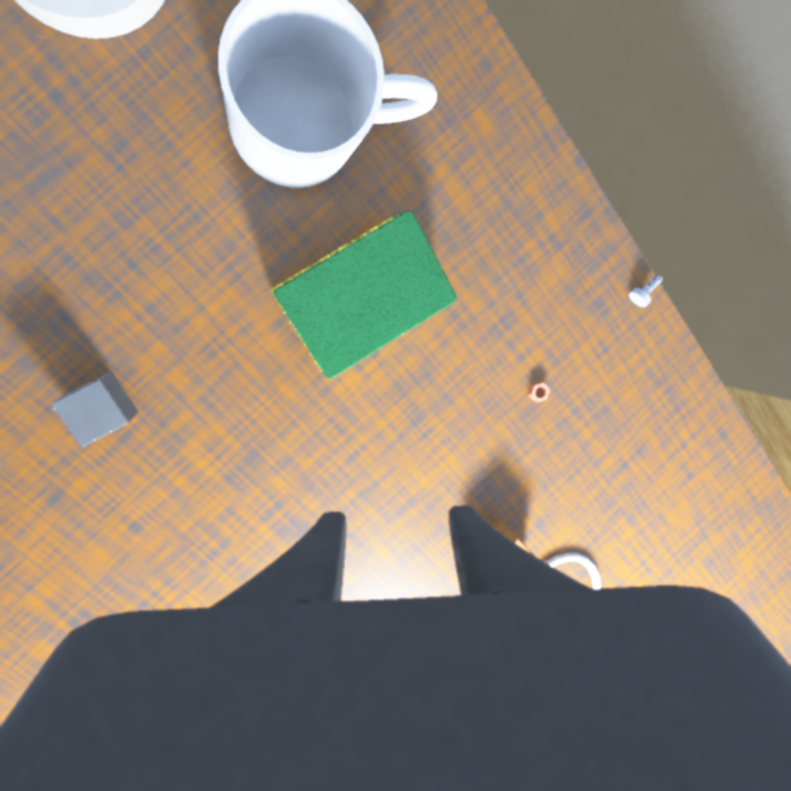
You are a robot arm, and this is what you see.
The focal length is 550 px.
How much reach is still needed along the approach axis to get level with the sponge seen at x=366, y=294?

0.193 meters

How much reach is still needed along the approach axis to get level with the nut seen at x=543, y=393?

0.246 meters

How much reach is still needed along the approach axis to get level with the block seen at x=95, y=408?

0.160 meters

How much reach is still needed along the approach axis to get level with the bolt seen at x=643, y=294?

0.262 meters

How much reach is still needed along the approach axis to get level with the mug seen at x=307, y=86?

0.240 meters

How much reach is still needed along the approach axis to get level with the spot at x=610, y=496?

0.250 meters

